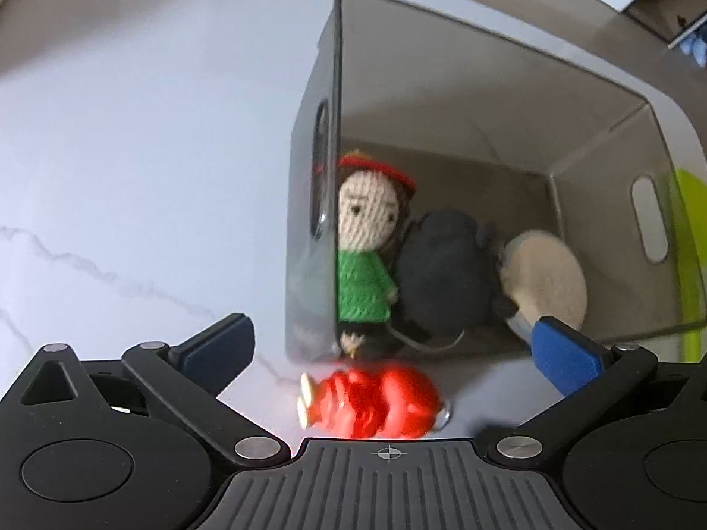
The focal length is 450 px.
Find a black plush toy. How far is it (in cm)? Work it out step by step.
Pixel: (445, 270)
Endpoints: (428, 213), (462, 333)
Apparent span = sqrt((462 - 428)^2 + (333 - 213)^2) = 125 px
True span ≈ 8.7 cm
Distance from the camera = focal length * true span / apparent span = 450 * 8.7 / 125 = 31.3 cm
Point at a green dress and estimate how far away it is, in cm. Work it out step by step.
Pixel: (365, 287)
Endpoints: (367, 251), (367, 322)
Apparent span = 322 - 251 = 71 px
True span ≈ 4.7 cm
Distance from the camera = focal length * true span / apparent span = 450 * 4.7 / 71 = 29.8 cm
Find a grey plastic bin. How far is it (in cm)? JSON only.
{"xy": [507, 134], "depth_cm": 39.6}
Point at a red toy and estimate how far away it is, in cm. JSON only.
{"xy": [392, 402], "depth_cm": 26.6}
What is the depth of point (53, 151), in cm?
27.2
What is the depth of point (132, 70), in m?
0.322
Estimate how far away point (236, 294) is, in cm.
29.8
